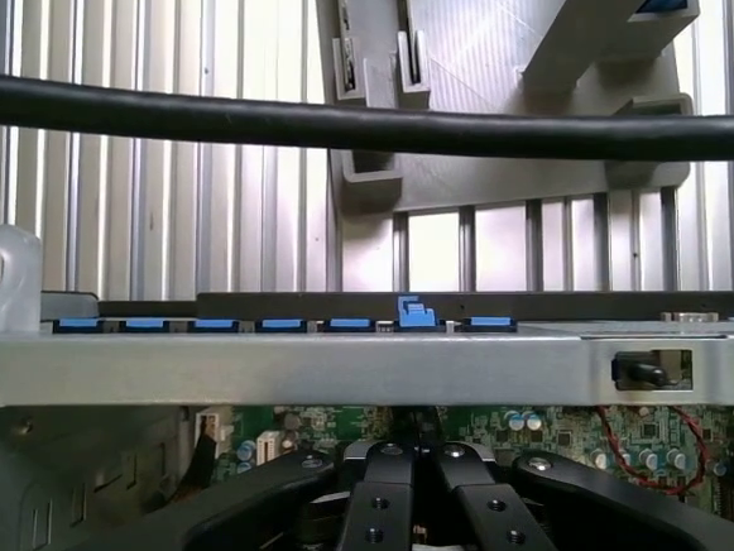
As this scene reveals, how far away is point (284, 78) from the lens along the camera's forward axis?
30.5 cm

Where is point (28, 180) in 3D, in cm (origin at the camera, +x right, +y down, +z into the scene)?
(-20.8, -5.9, 30.7)

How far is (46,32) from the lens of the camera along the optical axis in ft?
1.025

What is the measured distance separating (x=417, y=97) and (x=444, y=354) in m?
0.197

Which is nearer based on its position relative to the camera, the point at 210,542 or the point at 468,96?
the point at 210,542

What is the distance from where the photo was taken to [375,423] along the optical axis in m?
0.270

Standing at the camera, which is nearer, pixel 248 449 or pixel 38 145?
pixel 248 449

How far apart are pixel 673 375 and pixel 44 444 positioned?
0.181m

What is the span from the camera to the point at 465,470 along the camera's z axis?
10.4cm

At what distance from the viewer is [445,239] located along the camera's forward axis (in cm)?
29.5

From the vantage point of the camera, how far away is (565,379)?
0.119 m

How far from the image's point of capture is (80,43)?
311 mm

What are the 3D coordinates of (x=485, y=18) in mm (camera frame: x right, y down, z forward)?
(72, -155, 299)

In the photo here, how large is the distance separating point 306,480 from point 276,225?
0.712 feet

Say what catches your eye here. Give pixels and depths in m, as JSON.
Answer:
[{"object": "green motherboard", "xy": [565, 432], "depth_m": 0.264}]

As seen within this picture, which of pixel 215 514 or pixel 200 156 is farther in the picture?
pixel 200 156

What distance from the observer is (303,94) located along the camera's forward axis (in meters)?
0.303

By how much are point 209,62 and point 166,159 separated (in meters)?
0.066
